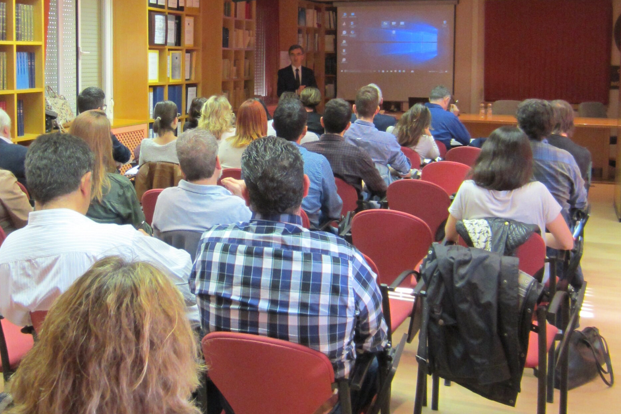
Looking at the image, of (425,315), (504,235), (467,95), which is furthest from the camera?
(467,95)

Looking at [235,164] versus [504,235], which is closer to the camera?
[504,235]

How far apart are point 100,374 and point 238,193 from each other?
7.83 ft

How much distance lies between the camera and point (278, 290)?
202cm

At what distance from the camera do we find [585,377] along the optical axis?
145 inches

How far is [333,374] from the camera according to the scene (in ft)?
6.44

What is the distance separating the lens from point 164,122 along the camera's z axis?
16.5 feet

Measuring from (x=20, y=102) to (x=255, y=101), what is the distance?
120 inches

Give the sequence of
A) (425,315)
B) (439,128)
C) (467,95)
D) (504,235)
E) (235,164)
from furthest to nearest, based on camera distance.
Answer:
(467,95), (439,128), (235,164), (504,235), (425,315)

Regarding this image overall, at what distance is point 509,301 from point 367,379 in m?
0.57

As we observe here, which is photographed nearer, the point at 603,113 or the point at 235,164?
the point at 235,164

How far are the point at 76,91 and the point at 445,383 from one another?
6.09 meters

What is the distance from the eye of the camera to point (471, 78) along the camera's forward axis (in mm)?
13647

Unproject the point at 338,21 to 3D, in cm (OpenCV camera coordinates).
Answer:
(52, -343, 1388)

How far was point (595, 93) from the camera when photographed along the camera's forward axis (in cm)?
1295

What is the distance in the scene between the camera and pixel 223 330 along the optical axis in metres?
2.11

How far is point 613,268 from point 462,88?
824cm

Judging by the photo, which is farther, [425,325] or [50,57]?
[50,57]

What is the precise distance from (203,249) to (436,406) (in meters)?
1.70

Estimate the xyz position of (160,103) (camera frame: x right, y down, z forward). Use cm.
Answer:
(-105, -72, 517)

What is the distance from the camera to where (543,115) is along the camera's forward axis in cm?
428

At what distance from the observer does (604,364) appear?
150 inches

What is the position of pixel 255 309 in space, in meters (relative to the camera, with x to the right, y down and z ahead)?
(-0.15, 0.28, 2.04)
